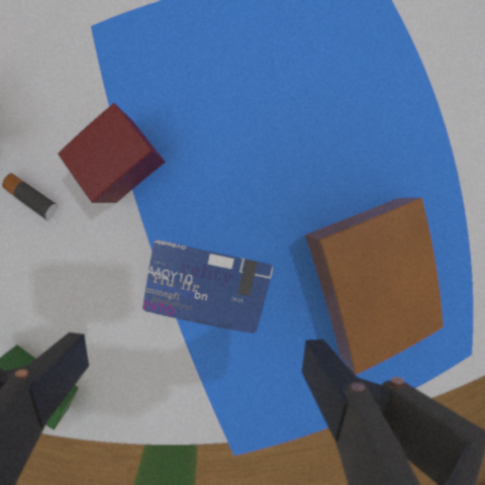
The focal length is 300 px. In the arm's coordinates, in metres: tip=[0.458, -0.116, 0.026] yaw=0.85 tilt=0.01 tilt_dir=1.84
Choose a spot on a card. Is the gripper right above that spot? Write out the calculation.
Card: pixel (206, 287)
Going straight down, the gripper lands at: (201, 296)
Offset right in the image ≈ 0.003 m
Offset up in the image ≈ 0.007 m
Image right, in the arm's axes = (cos(yaw), sin(yaw)) = (cos(0.85), sin(0.85)) = (0.660, 0.751)
Image up, in the arm's axes = (-sin(yaw), cos(yaw)) = (-0.751, 0.660)
Move = offset right × image right + offset up × image up = 0.003 × (0.660, 0.751) + 0.007 × (-0.751, 0.660) = (-0.003, 0.007) m
Goal = tip + move = (0.458, -0.116) + (-0.003, 0.007) = (0.455, -0.109) m
Length of the move = √((-0.003)² + 0.007²) = 0.008 m
Lined up (within 0.02 m)? 0.008 < 0.02, so yes
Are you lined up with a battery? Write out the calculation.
Battery: pixel (29, 196)
Going straight down, the gripper lands at: (201, 296)
Offset right in the image ≈ -0.129 m
Offset up in the image ≈ 0.072 m
Image right, in the arm's axes = (cos(yaw), sin(yaw)) = (cos(0.85), sin(0.85)) = (0.660, 0.751)
Image up, in the arm's axes = (-sin(yaw), cos(yaw)) = (-0.751, 0.660)
Move = offset right × image right + offset up × image up = -0.129 × (0.660, 0.751) + 0.072 × (-0.751, 0.660) = (-0.139, -0.049) m
Goal = tip + move = (0.458, -0.116) + (-0.139, -0.049) = (0.319, -0.165) m
Length of the move = √((-0.139)² + (-0.049)²) = 0.147 m
Lined up (within 0.02 m)? 0.147 ≥ 0.02, so no
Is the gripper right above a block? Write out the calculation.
Block: pixel (110, 157)
Going straight down, the gripper lands at: (201, 296)
Offset right in the image ≈ -0.050 m
Offset up in the image ≈ 0.092 m
Image right, in the arm's axes = (cos(yaw), sin(yaw)) = (cos(0.85), sin(0.85)) = (0.660, 0.751)
Image up, in the arm's axes = (-sin(yaw), cos(yaw)) = (-0.751, 0.660)
Move = offset right × image right + offset up × image up = -0.050 × (0.660, 0.751) + 0.092 × (-0.751, 0.660) = (-0.102, 0.023) m
Goal = tip + move = (0.458, -0.116) + (-0.102, 0.023) = (0.356, -0.093) m
Length of the move = √((-0.102)² + 0.023²) = 0.105 m
Lined up (within 0.02 m)? 0.105 ≥ 0.02, so no
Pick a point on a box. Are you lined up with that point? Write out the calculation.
Box: pixel (379, 281)
Going straight down, the gripper lands at: (201, 296)
Offset right in the image ≈ 0.117 m
Offset up in the image ≈ 0.019 m
Image right, in the arm's axes = (cos(yaw), sin(yaw)) = (cos(0.85), sin(0.85)) = (0.660, 0.751)
Image up, in the arm's axes = (-sin(yaw), cos(yaw)) = (-0.751, 0.660)
Move = offset right × image right + offset up × image up = 0.117 × (0.660, 0.751) + 0.019 × (-0.751, 0.660) = (0.063, 0.100) m
Goal = tip + move = (0.458, -0.116) + (0.063, 0.100) = (0.521, -0.016) m
Length of the move = √(0.063² + 0.100²) = 0.118 m
Lined up (within 0.02 m)? 0.118 ≥ 0.02, so no
